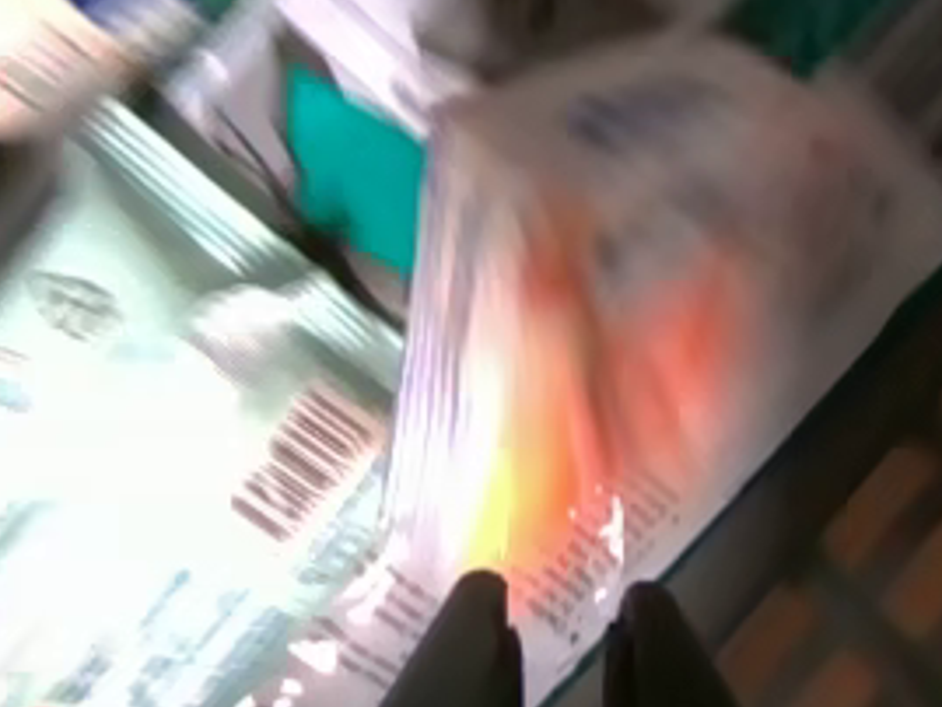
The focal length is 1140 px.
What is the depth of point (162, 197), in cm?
19.0
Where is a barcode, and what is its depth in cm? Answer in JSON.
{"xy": [323, 449], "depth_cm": 19.2}
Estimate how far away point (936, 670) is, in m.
0.18
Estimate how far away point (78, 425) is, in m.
0.18
